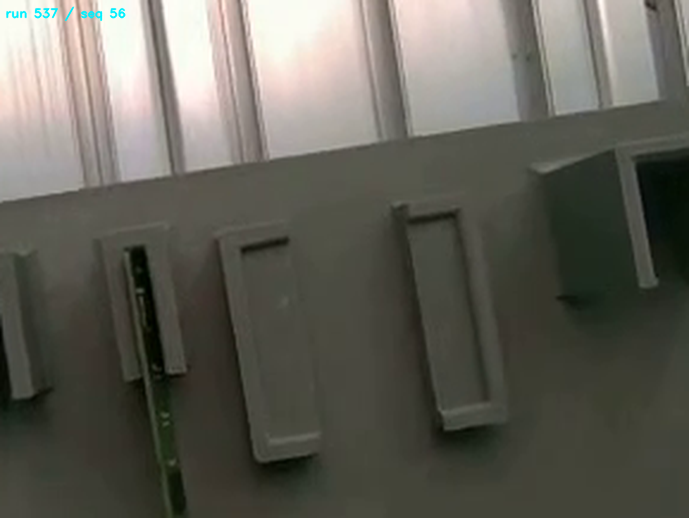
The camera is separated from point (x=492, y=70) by 26.7 cm.
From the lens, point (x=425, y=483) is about 24.8 cm away.
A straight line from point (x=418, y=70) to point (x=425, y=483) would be 11.0 cm long.
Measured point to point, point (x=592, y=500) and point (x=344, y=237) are 9.4 cm apart.
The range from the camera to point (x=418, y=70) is 26.3 cm.
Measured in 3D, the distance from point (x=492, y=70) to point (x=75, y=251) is 12.2 cm.
